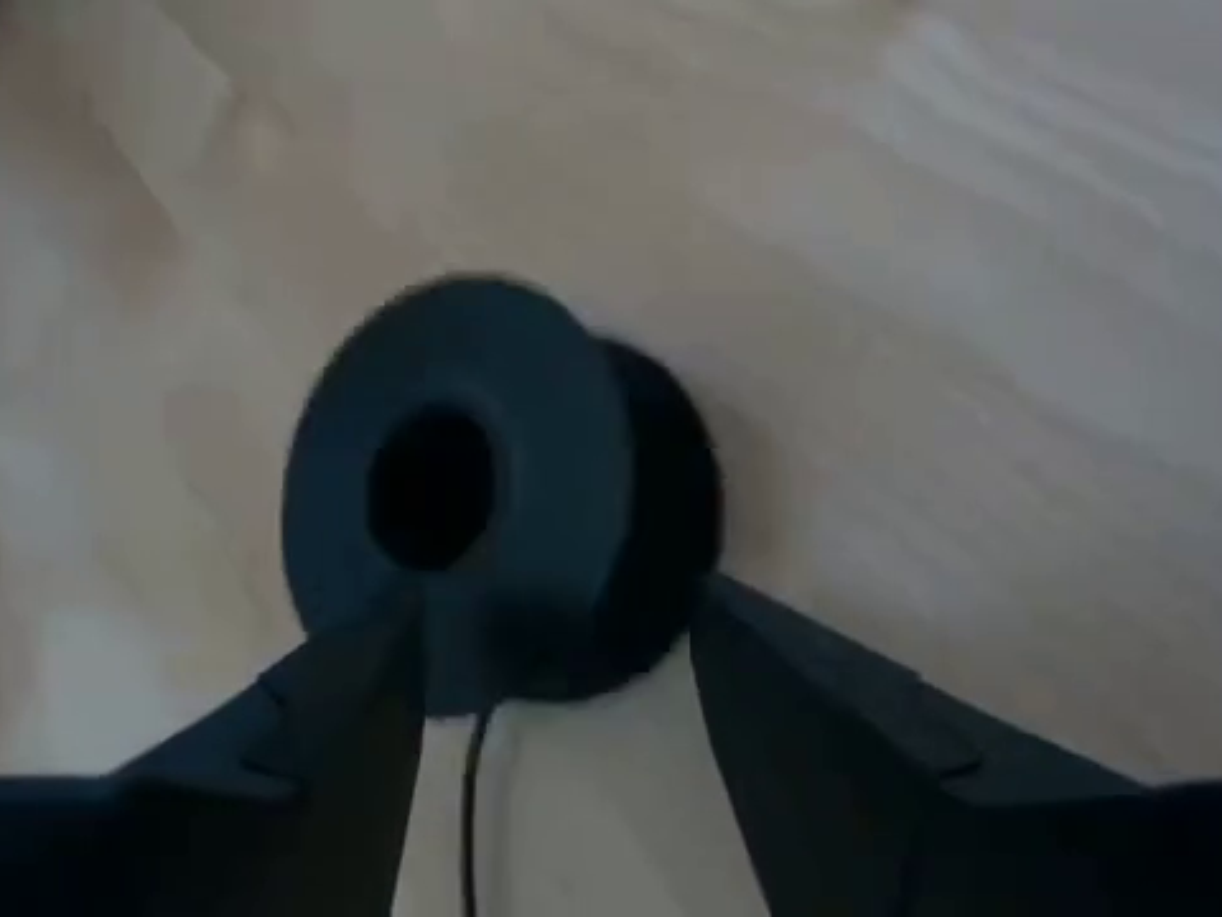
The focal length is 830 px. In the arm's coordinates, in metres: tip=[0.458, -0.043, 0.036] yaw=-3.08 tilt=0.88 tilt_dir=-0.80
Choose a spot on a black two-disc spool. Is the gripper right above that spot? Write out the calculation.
Black two-disc spool: pixel (591, 510)
Spot straight below the gripper: (583, 605)
Offset right in the image ≈ 0.002 m
Offset up in the image ≈ 0.012 m
Image right, in the arm's axes = (cos(yaw), sin(yaw)) = (cos(-3.08), sin(-3.08)) = (-0.998, -0.062)
Image up, in the arm's axes = (-sin(yaw), cos(yaw)) = (0.062, -0.998)
Move = offset right × image right + offset up × image up = 0.002 × (-0.998, -0.062) + 0.012 × (0.062, -0.998) = (-0.001, -0.012) m
New position = tip + move = (0.458, -0.043) + (-0.001, -0.012) = (0.457, -0.055) m
Distance to move = √((-0.001)² + (-0.012)²) = 0.012 m
Lined up (within 0.02 m)? 0.012 < 0.02, so yes
